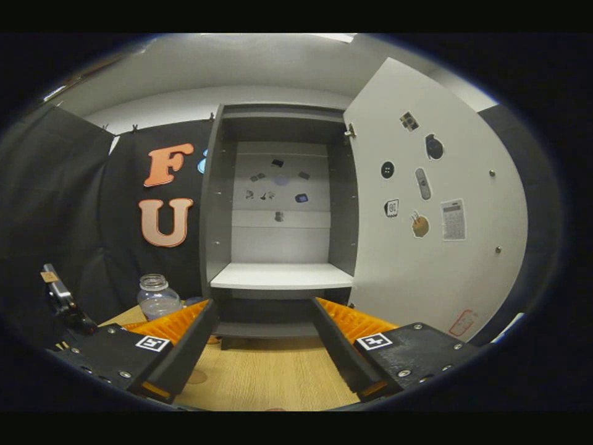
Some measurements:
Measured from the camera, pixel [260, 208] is 0.724 m away.
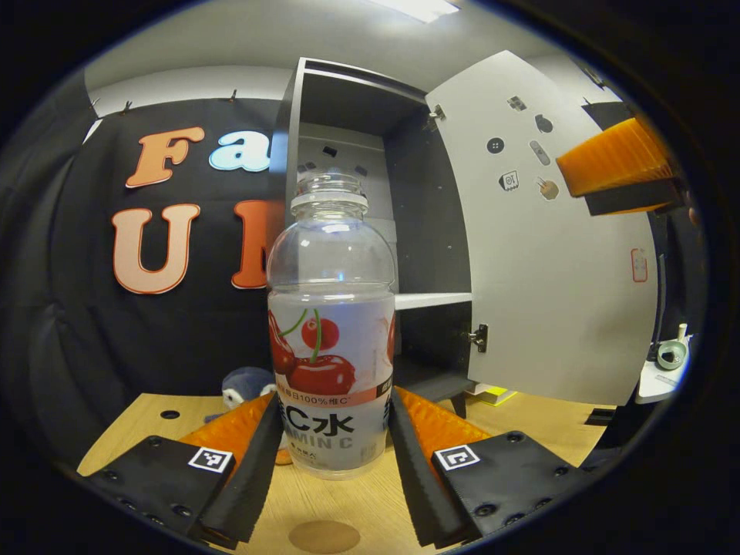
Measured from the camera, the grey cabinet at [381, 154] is 0.774 m away.
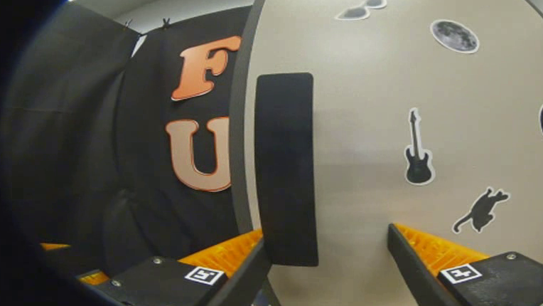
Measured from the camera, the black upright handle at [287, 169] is 0.118 m away.
